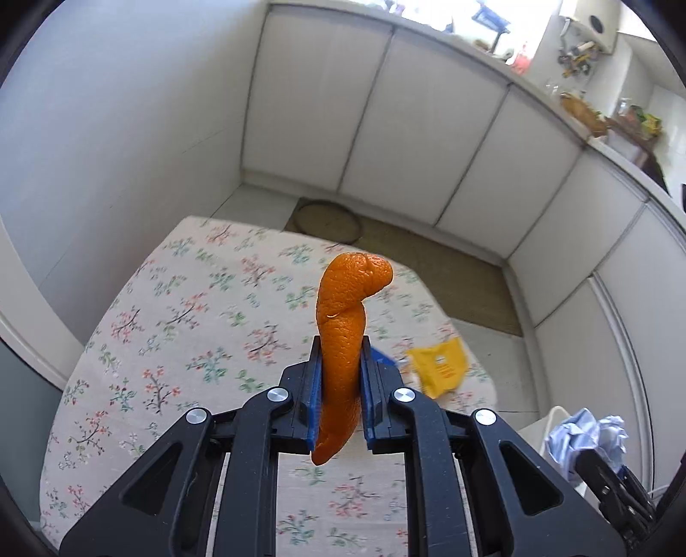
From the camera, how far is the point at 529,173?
739 millimetres

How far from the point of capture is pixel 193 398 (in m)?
0.245

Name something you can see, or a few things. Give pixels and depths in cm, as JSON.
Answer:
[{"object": "yellow packet", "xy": [442, 364], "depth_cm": 35.8}, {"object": "floral table", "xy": [180, 343], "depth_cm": 28.0}, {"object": "long curled orange peel", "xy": [343, 343], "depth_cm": 10.0}]

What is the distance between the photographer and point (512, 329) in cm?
86.7

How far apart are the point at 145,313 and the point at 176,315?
5.0 cm

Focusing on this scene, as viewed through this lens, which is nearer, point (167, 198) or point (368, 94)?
point (167, 198)

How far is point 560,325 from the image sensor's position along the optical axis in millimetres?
645

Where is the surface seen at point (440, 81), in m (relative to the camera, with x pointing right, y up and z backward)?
(0.298, 0.608, -0.598)

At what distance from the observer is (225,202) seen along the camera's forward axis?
900 mm

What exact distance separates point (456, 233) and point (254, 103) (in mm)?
917

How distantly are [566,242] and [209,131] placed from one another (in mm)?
1216

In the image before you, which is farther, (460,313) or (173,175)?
(460,313)

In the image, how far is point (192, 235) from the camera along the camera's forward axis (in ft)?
1.307

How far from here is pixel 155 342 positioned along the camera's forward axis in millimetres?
268

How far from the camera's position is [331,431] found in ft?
0.322

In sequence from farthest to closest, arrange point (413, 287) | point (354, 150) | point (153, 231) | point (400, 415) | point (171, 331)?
point (354, 150), point (153, 231), point (413, 287), point (171, 331), point (400, 415)

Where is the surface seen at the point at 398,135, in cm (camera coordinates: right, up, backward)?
(18.2, 47.2, -76.1)

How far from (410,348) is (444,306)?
1.719 feet
